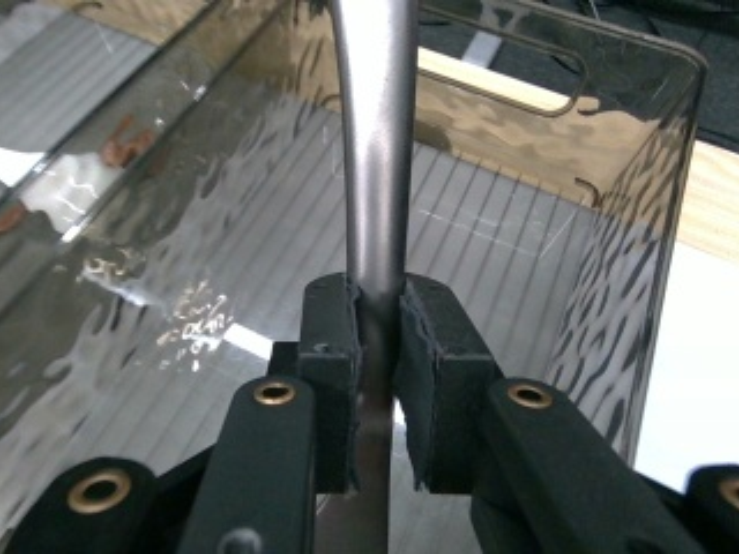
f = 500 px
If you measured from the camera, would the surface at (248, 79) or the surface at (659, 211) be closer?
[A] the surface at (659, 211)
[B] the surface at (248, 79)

[A]

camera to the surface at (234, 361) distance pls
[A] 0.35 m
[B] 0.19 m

[B]

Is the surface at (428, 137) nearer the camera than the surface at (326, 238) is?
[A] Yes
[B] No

[B]

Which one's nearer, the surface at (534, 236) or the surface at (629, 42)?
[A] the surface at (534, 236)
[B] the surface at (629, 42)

[B]

